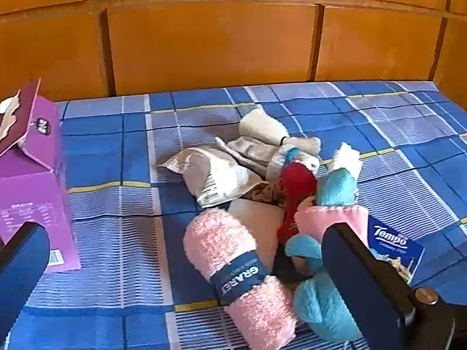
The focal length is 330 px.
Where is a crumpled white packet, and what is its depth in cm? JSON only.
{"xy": [207, 177], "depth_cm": 32.8}
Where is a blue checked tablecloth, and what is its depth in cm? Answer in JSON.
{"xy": [105, 330], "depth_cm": 21.9}
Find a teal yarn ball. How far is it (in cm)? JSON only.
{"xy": [324, 304], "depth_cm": 18.4}
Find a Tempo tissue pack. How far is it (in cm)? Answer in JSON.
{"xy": [397, 243], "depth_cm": 24.7}
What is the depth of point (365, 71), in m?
0.628
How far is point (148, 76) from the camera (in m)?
0.568
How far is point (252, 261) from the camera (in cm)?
22.5
